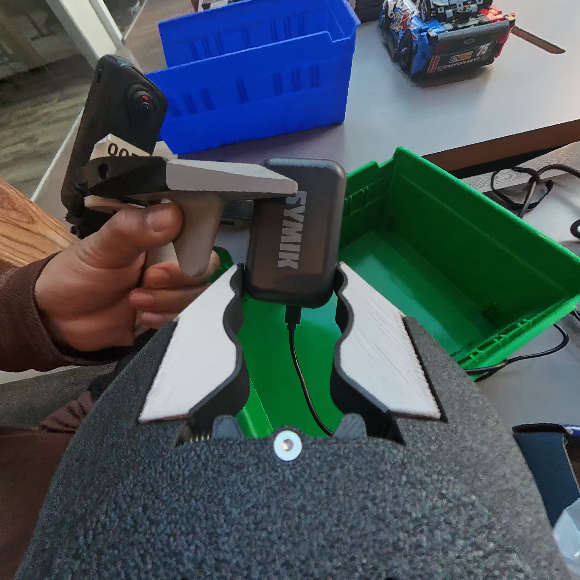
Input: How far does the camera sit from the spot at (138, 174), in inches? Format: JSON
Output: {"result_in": 4.8}
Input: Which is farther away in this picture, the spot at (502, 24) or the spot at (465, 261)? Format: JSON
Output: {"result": "spot at (502, 24)"}
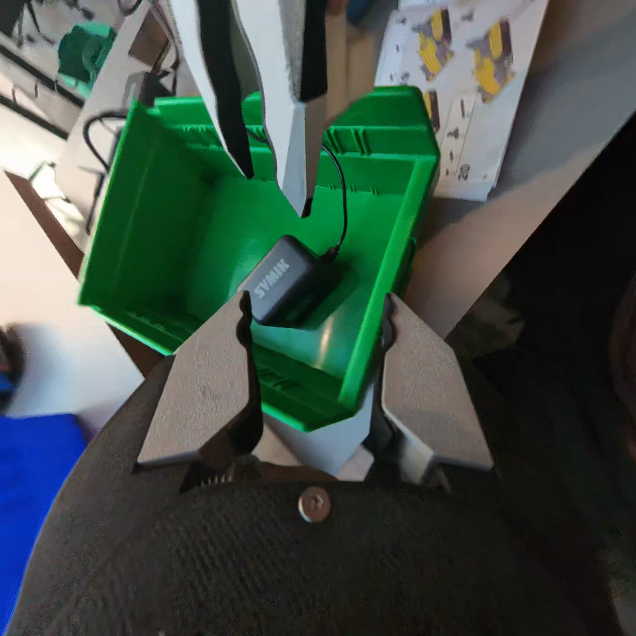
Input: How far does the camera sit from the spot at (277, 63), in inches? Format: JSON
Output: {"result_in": 3.6}
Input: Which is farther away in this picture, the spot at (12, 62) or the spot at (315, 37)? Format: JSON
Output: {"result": "spot at (12, 62)"}
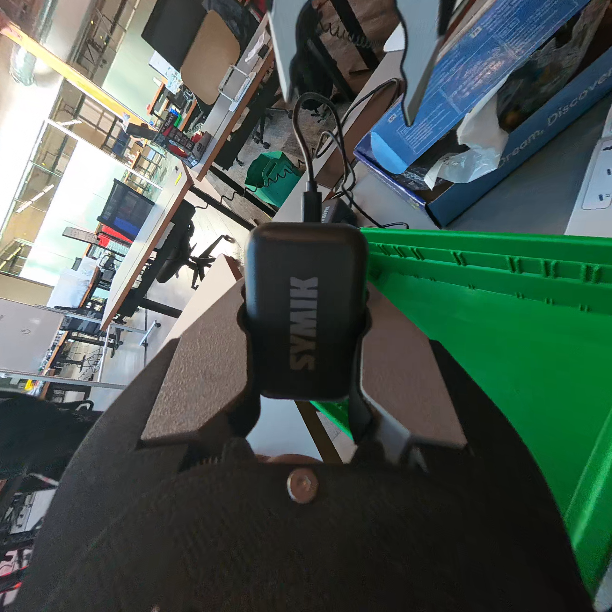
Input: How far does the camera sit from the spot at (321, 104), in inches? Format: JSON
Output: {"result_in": 83.6}
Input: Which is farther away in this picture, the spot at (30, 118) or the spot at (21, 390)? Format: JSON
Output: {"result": "spot at (30, 118)"}
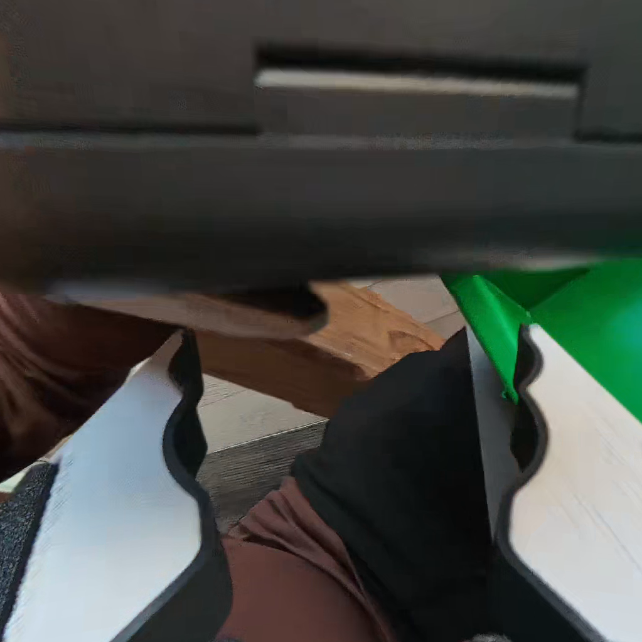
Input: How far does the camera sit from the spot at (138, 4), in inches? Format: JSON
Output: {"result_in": 1.4}
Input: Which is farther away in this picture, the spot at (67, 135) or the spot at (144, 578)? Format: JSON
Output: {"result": "spot at (144, 578)"}
